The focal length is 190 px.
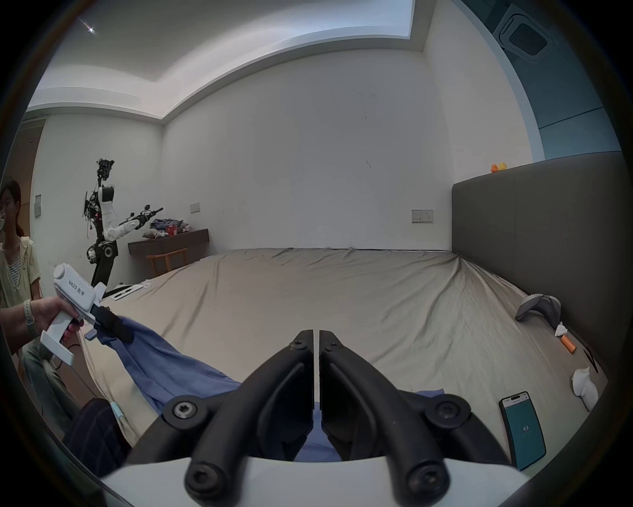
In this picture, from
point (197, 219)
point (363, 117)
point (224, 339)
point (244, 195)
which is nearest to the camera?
point (224, 339)

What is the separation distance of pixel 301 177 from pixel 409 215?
87.1 centimetres

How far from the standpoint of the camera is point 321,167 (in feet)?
4.360

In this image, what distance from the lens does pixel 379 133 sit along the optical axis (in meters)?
1.159

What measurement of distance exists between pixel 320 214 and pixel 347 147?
555 mm

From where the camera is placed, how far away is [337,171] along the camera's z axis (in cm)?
130.7

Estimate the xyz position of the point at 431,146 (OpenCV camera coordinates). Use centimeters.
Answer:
(86.0, -80.4, 107.5)

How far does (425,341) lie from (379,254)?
0.860 m

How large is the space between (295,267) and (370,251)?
566 mm

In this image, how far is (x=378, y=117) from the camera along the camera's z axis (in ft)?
3.687

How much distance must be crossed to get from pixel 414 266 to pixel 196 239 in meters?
1.849

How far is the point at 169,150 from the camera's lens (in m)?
1.672

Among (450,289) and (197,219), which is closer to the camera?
(450,289)

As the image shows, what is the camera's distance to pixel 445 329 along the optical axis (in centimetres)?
38.9

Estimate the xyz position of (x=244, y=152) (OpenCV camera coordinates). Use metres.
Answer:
(-0.649, -0.912, 1.447)

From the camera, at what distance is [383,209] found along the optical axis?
4.225 feet

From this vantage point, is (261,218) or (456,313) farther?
(261,218)

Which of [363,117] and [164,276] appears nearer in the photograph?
[164,276]

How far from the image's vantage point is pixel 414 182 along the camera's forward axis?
3.878 feet

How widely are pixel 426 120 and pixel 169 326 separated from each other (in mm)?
1901

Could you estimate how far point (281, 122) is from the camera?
130.9 centimetres

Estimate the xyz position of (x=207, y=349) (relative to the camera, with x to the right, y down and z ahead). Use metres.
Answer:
(-0.271, 0.238, 0.375)

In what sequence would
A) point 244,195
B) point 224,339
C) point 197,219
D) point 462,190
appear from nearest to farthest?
point 224,339, point 462,190, point 244,195, point 197,219
